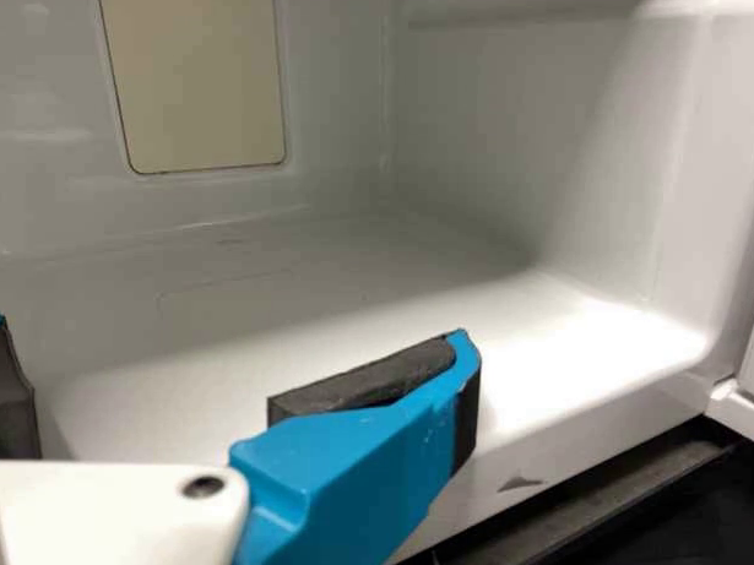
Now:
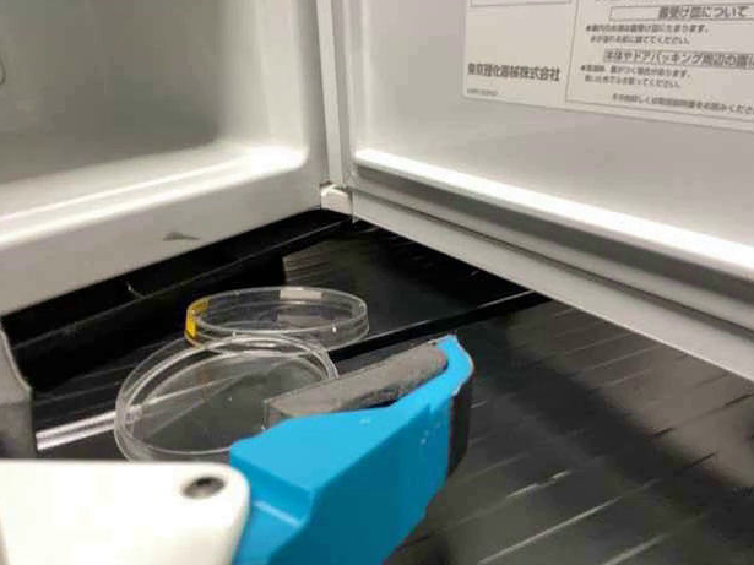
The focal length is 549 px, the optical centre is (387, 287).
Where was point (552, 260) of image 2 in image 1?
out of view
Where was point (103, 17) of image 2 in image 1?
[399, 91]
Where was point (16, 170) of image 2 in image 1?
[289, 298]
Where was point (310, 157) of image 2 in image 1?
[717, 348]
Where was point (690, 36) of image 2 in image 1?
out of view
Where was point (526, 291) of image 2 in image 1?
out of view
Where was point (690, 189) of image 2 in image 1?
out of view
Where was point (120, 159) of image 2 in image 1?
[414, 296]
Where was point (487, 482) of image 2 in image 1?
out of view
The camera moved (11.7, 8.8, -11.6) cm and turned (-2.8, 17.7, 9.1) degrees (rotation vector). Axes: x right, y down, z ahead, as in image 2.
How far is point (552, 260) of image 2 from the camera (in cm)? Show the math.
Match in image 1: out of view, so can't triangulate
Depth by eye: about 24.9 cm
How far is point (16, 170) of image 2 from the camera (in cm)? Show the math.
Match in image 1: (289, 298)
Lens distortion: small
Corrected for the turn = (289, 298) rotated by (2.8, -17.7, -9.1) degrees = (99, 302)
Parallax in y = 302 - 170 = 132 px
Pixels from centre = 302 - 287 = 15 px
Depth = (focal length * move down - pixels from centre * move ahead) / parallax = (549 * 8.8 - 15 * (-11.6)) / 132 = (4831.2 - (-174)) / 132 = 5005.2 / 132 = 37.9 cm
